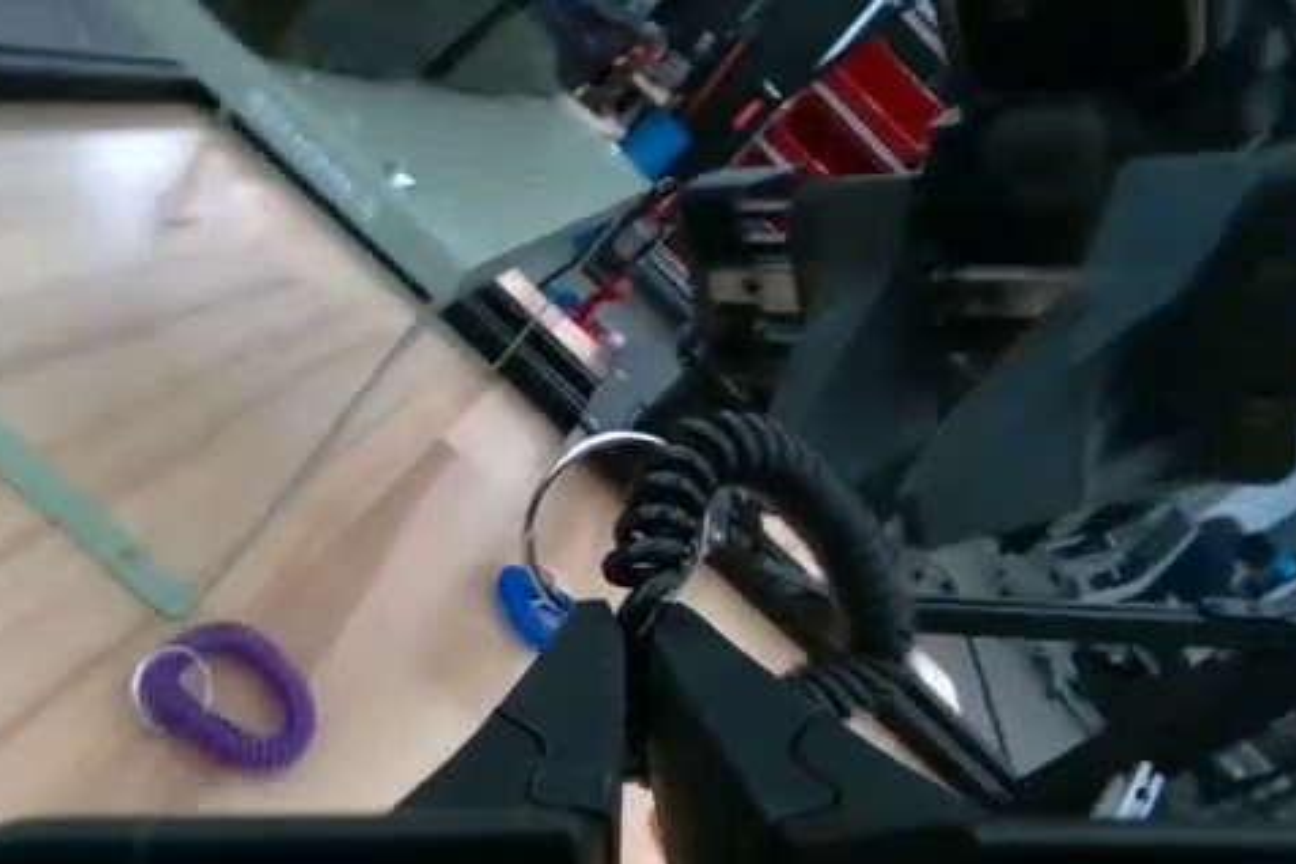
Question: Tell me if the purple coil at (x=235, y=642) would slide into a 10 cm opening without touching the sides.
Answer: yes

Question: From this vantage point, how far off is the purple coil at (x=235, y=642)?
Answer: The purple coil at (x=235, y=642) sits about 0.281 m away.

